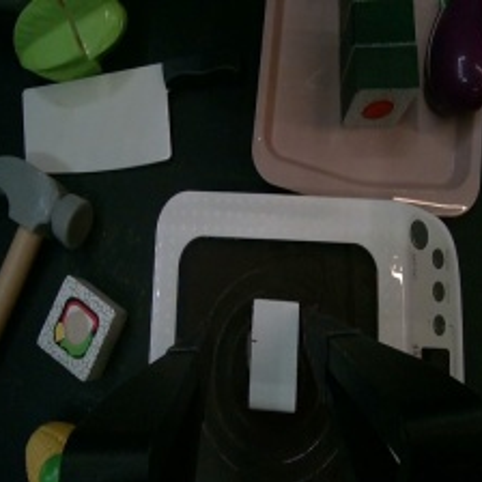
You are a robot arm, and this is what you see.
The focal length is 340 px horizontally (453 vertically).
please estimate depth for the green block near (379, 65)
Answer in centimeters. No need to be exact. 20cm
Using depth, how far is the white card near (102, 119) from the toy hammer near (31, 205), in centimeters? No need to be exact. 6cm
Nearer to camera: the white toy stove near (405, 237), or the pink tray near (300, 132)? The white toy stove
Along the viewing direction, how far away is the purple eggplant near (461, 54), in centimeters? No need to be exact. 20cm
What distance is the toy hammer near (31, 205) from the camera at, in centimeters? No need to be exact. 20cm
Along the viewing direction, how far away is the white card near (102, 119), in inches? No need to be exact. 9in
